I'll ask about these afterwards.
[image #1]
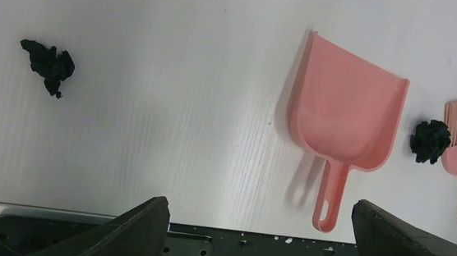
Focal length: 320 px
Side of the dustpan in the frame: right.
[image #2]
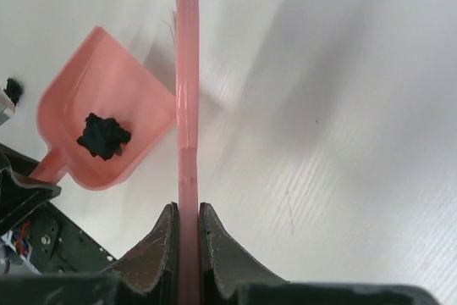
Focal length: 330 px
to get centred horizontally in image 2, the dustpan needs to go right.
